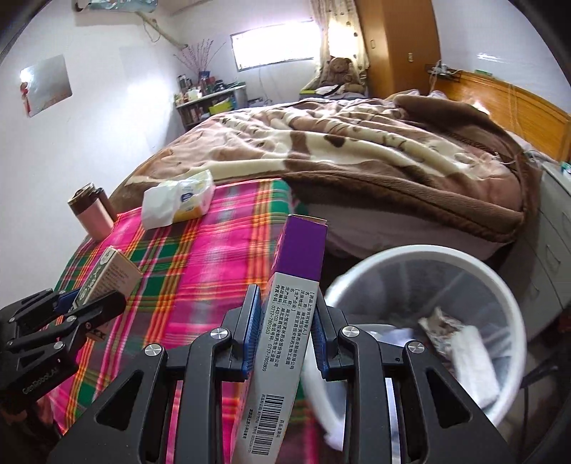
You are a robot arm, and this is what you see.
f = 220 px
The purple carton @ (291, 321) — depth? about 87 millimetres
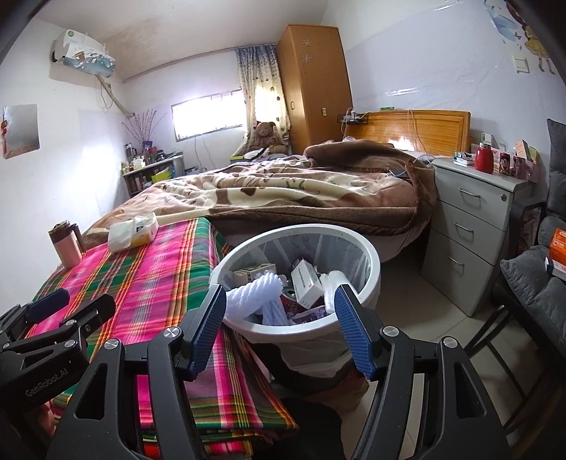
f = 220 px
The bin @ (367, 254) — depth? about 284 millimetres
